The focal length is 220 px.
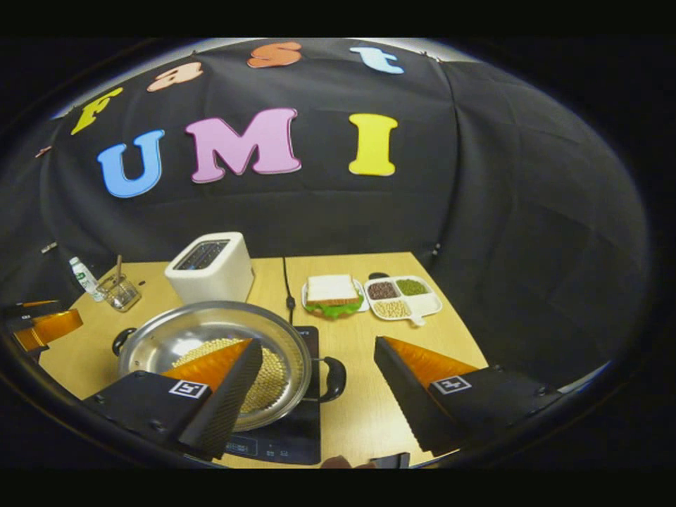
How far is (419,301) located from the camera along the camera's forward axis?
449mm

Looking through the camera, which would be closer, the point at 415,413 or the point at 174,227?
the point at 415,413

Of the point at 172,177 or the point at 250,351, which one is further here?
the point at 172,177

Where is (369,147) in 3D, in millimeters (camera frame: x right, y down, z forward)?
(105, -370, 567)

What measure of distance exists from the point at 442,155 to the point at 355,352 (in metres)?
0.741

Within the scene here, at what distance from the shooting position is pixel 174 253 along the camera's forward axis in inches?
26.47

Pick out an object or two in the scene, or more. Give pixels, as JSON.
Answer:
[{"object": "cooktop", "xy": [303, 429]}]

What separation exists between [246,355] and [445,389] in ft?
0.369

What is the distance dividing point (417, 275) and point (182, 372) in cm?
57.4

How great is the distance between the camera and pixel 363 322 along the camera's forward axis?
403 millimetres

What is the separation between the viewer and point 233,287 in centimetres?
38.8

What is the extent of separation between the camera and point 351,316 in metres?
0.417

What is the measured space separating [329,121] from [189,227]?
0.627 meters

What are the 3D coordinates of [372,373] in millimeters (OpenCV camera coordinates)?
(63, 217, 289)

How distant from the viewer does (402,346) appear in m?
0.121

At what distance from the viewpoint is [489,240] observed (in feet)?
2.074

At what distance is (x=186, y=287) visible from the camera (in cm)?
29.8

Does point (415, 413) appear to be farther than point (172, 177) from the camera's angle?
No
